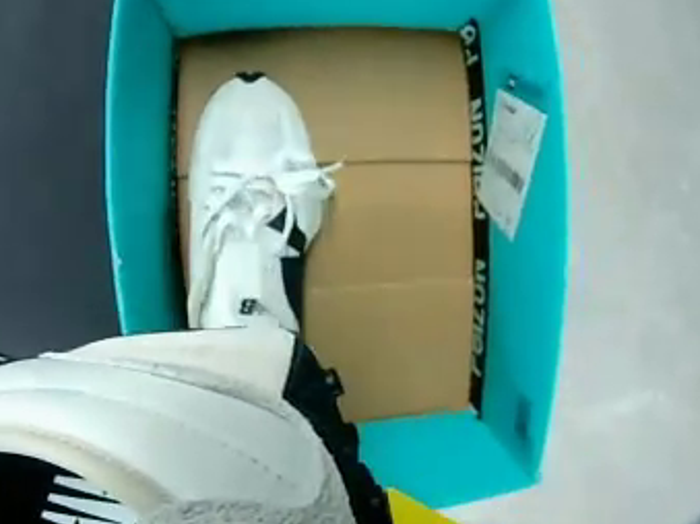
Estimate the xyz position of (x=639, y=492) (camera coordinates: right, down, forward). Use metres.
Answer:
(1.368, 1.008, 1.501)

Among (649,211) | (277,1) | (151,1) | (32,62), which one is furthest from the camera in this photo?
(649,211)

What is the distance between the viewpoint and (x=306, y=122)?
1.239ft

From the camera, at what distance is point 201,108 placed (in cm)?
36.1

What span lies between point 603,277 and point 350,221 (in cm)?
128.6

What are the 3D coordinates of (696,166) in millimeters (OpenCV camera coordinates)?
(1422, -475, 1373)

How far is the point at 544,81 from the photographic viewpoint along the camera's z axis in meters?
0.268

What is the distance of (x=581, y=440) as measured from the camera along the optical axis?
1.397 m

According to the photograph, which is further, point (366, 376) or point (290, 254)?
point (366, 376)

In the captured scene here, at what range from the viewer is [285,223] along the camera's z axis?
11.90 inches

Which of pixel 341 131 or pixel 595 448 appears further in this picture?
pixel 595 448

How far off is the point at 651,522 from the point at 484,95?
93.14 inches

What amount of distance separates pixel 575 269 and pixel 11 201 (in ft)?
4.771

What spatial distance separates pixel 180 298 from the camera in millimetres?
367

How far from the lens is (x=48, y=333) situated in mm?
362

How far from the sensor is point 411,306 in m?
0.409

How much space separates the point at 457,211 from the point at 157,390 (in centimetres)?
36.6

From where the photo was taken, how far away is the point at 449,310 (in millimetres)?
415

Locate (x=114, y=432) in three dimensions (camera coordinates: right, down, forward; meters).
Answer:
(-0.044, 0.030, 0.068)

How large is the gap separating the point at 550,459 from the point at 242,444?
1.662 m

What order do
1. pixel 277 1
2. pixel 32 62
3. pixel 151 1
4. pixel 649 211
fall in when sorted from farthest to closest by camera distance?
pixel 649 211 → pixel 32 62 → pixel 277 1 → pixel 151 1

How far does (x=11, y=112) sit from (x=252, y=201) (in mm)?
307

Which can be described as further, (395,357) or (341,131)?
(395,357)
